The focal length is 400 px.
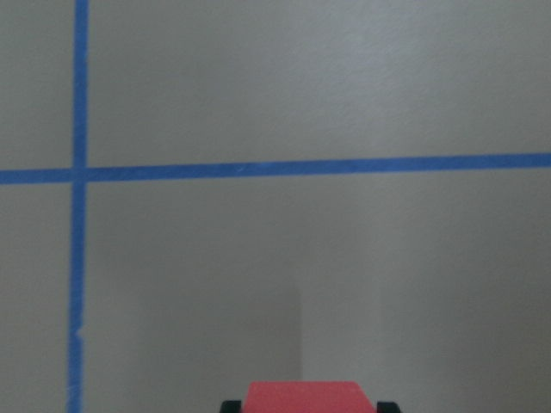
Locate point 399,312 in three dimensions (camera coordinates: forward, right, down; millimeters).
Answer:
(253, 79, 69)

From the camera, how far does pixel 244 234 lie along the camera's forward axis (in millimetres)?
262

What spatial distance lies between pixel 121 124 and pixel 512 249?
0.895ft

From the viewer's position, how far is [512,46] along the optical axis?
27.2 cm

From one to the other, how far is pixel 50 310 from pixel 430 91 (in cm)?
29.3

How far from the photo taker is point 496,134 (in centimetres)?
26.5

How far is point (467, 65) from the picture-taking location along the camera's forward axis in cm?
27.1

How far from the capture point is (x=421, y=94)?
27.0cm

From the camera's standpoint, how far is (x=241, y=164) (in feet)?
0.880

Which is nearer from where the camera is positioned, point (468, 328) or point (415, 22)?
point (468, 328)

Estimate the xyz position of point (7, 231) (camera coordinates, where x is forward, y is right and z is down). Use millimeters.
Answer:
(267, -181, 18)

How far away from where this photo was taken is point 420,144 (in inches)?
10.45

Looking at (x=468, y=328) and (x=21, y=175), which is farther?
(x=21, y=175)

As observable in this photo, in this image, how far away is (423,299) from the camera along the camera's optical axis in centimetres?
25.3

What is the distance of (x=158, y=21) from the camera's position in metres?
0.281

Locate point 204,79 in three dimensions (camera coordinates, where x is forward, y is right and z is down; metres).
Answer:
(0.276, -0.049, -0.087)

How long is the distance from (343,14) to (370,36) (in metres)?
0.025

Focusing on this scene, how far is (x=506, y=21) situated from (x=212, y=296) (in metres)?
0.276

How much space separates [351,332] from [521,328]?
106 mm

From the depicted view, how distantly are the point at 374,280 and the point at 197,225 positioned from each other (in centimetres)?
12.1
